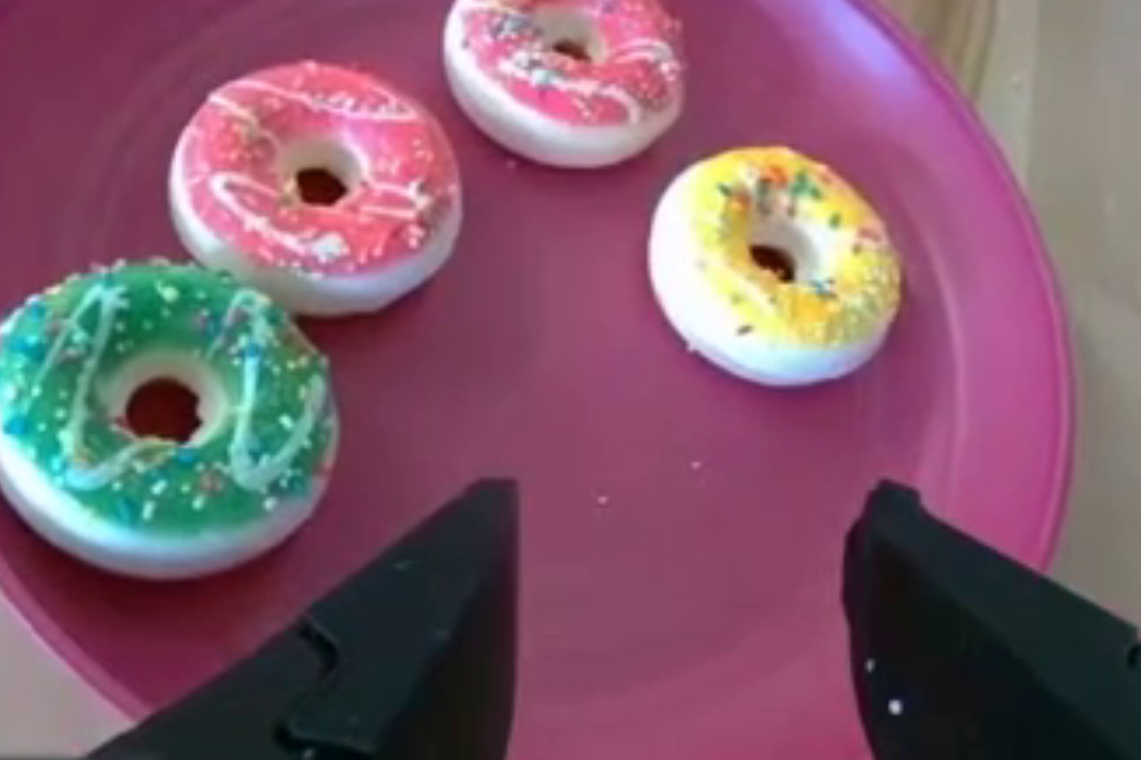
Looking at a transparency of this image from the side where it reads correctly, is the larger donut at (348, 246) to the left or right? Answer: Left.
If the larger donut at (348, 246) were pushed straight toward the mint-iced donut at (166, 509), which way would it move from the camera's view, left or right? Answer: Left.
If the photo were a map with north at the top, would the larger donut at (348, 246) be south of the mint-iced donut at (166, 509)? Answer: No.
